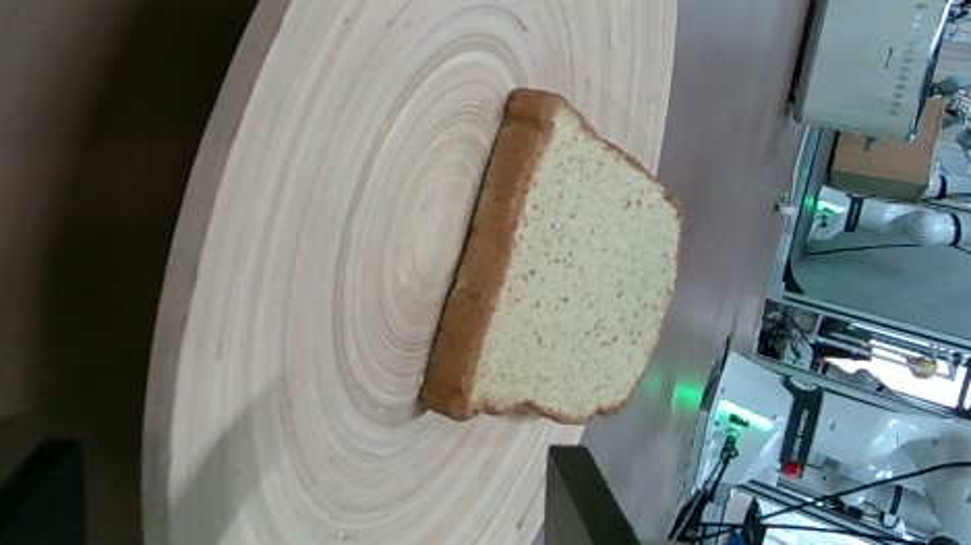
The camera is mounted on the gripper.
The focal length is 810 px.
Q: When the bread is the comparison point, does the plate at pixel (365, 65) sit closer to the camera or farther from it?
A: closer
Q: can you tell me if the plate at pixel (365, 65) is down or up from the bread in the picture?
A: up
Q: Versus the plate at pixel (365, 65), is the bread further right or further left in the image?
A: right
